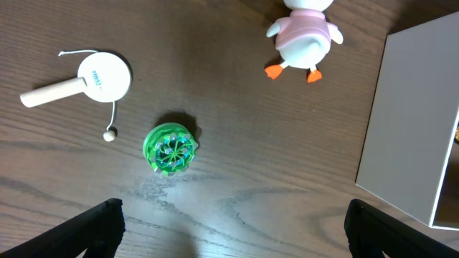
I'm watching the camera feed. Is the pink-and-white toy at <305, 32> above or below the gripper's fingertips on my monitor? above
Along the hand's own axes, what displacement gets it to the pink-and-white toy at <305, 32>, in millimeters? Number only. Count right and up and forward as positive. (+69, +58, +165)
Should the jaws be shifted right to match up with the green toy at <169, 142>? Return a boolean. false
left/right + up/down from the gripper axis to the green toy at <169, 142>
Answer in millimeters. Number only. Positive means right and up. (-60, -40)
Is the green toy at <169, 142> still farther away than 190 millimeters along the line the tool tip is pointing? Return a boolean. false
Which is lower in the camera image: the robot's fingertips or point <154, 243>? point <154, 243>
